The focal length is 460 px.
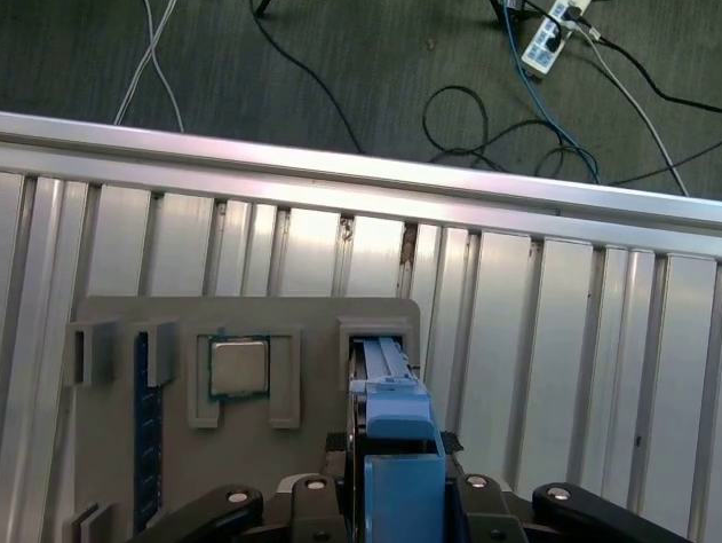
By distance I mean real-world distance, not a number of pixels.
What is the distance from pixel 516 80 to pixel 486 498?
4.038ft

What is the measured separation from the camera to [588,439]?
11.06 inches

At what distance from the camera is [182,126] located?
3.758ft

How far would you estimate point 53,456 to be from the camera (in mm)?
276

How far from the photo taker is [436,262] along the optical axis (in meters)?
0.285

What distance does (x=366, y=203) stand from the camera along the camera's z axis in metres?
0.285

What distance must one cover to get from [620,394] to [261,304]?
0.231m

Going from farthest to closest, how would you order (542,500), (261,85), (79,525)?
(261,85), (79,525), (542,500)

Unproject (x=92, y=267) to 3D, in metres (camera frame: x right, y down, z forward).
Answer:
(-0.168, -0.002, 0.281)

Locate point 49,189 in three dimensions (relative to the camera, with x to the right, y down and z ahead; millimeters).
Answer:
(-195, -51, 282)

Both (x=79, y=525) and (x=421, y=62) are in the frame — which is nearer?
(x=79, y=525)

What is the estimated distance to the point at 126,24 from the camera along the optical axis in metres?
1.153

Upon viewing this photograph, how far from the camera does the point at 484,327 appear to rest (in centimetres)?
28.4

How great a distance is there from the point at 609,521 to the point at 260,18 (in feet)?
4.269

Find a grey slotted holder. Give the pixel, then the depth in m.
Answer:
(307, 319), 0.271 m

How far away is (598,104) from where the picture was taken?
115.4 cm

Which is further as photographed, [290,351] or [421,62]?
[421,62]

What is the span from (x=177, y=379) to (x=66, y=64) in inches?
48.91
